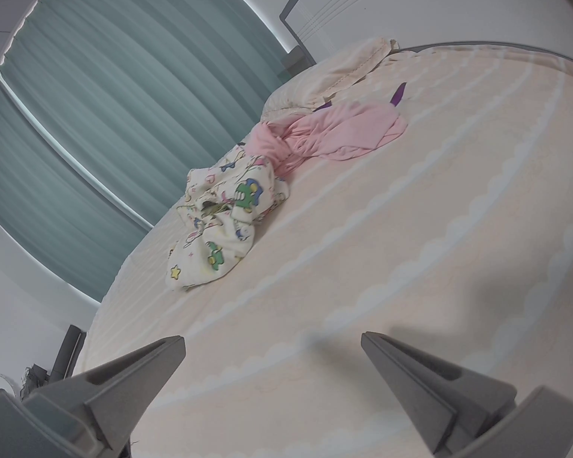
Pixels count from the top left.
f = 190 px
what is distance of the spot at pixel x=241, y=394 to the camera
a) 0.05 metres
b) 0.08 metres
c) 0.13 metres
c
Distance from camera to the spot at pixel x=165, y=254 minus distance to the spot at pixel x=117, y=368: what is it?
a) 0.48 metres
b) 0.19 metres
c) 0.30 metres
a
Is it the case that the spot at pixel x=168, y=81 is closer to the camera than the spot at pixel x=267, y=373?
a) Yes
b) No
b
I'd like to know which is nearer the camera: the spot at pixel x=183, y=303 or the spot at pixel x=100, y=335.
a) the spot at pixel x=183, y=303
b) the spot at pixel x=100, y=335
a
